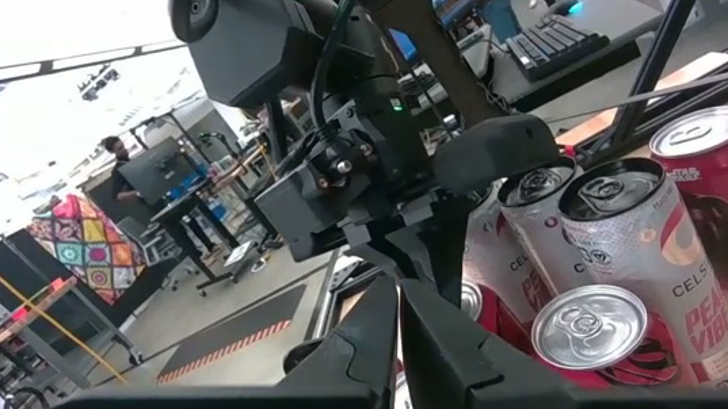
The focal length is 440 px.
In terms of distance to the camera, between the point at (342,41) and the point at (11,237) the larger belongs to the point at (11,237).
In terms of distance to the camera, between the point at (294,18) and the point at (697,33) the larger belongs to the point at (697,33).
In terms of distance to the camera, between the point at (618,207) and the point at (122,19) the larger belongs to the point at (122,19).
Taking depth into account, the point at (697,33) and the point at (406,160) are 130 inches apart.
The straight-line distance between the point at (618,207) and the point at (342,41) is 7 inches.
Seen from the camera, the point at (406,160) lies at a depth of 10 inches.
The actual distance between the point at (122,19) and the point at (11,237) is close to 101 inches.
